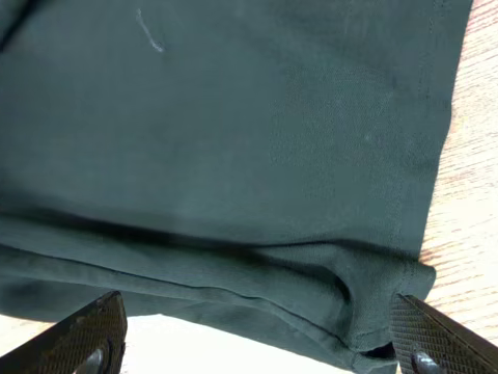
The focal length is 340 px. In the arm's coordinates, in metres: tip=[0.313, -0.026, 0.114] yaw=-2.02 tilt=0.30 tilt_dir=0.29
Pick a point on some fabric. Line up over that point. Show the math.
Fabric: pixel (191, 141)
Going straight down, the gripper lands at: (306, 201)
Offset right in the image ≈ -0.078 m
Offset up in the image ≈ 0.036 m
Image right, in the arm's axes = (cos(yaw), sin(yaw)) = (cos(-2.02), sin(-2.02)) = (-0.434, -0.901)
Image up, in the arm's axes = (-sin(yaw), cos(yaw)) = (0.901, -0.434)
Move = offset right × image right + offset up × image up = -0.078 × (-0.434, -0.901) + 0.036 × (0.901, -0.434) = (0.066, 0.055) m
Goal = tip + move = (0.313, -0.026) + (0.066, 0.055) = (0.379, 0.029) m
Length of the move = √(0.066² + 0.055²) = 0.086 m
Lined up already (within 0.02 m)? 0.086 ≥ 0.02, so no
